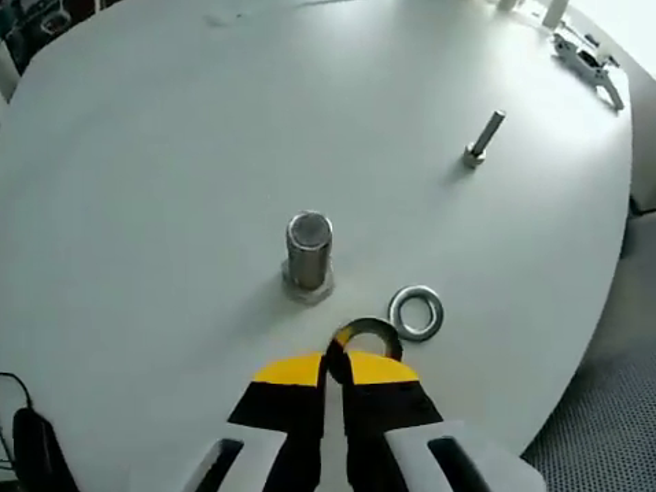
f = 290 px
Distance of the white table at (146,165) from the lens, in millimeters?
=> 204
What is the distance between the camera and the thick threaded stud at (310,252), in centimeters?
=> 11.8
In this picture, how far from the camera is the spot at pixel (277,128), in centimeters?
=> 22.7
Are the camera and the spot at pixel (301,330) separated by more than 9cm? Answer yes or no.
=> Yes
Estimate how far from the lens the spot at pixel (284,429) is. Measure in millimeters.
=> 62
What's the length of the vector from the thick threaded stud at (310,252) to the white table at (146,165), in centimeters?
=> 18.4
